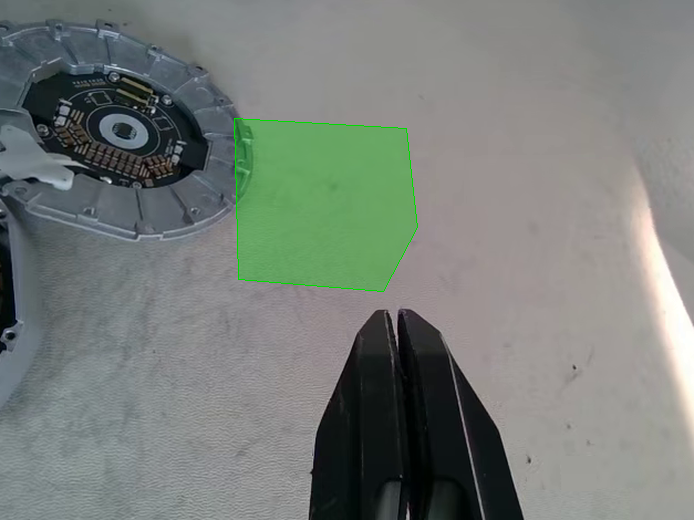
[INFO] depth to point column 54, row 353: 132 millimetres.
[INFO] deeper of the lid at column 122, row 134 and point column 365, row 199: Point column 365, row 199.
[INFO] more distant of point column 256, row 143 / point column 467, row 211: Point column 467, row 211.
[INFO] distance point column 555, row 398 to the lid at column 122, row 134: 227 millimetres.
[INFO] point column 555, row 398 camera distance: 219 millimetres.
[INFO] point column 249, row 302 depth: 164 millimetres.
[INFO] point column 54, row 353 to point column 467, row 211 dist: 196 millimetres.
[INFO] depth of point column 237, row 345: 157 millimetres.
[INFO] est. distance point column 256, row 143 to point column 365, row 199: 56 millimetres.
